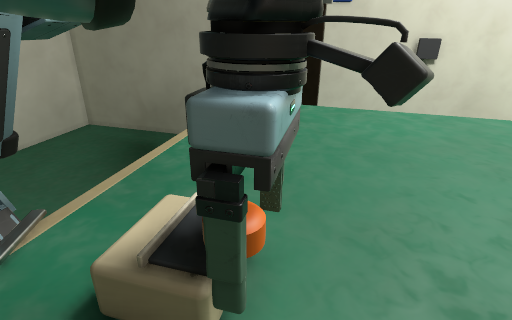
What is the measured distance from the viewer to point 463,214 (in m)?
0.403

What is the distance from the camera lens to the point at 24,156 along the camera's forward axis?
269.2cm

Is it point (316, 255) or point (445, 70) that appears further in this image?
point (445, 70)

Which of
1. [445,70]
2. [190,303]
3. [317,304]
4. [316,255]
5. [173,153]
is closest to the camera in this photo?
[190,303]

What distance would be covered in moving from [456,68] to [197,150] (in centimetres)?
281.9

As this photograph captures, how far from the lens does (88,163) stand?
257.5cm

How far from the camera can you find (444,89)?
2.467 meters

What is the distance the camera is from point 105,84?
3.305m

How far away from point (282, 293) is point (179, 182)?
0.255 metres

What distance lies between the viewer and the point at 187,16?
2794 millimetres

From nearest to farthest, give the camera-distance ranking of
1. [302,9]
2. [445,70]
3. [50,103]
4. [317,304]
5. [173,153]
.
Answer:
[302,9] → [317,304] → [173,153] → [445,70] → [50,103]

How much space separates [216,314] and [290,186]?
0.256 m

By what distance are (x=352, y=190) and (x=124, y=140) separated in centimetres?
302.1

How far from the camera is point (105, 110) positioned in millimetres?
3436

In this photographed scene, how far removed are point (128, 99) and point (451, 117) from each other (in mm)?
3150

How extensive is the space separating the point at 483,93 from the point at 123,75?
128.58 inches

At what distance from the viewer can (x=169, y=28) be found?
288.1 centimetres

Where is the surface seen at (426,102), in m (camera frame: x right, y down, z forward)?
(1.401, -0.472, 2.538)

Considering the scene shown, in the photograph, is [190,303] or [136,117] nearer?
[190,303]

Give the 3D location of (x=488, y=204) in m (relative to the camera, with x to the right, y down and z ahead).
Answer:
(0.321, 0.061, 0.426)

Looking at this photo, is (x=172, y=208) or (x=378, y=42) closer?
(x=172, y=208)

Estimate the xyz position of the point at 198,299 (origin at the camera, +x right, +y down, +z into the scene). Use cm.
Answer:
(-4.0, 9.7, 21.4)

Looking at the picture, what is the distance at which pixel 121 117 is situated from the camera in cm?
341.4
